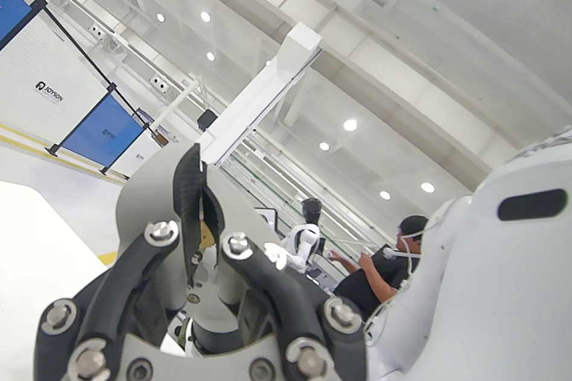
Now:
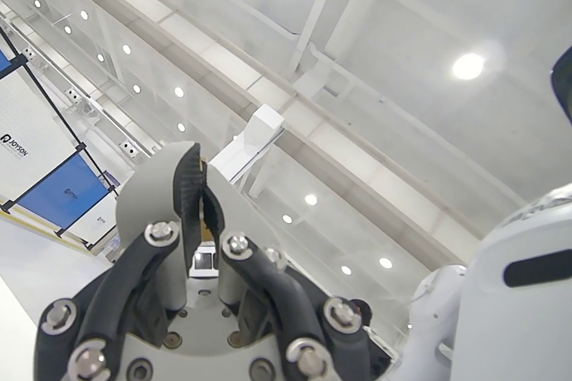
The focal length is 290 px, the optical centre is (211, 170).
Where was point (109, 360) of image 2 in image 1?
on the gripper
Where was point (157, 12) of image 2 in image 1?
out of view
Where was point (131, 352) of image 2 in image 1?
on the gripper
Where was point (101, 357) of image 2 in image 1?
on the gripper
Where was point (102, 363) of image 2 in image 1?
on the gripper
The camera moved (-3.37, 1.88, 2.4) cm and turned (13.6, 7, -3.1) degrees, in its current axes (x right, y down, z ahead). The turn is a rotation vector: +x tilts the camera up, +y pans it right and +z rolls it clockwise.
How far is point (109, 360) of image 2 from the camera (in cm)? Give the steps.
In image 1: it moves with the camera, so can't triangulate
Depth: about 6.7 cm
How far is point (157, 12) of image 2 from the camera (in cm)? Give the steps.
In image 1: out of view, so can't triangulate
Depth: about 559.1 cm
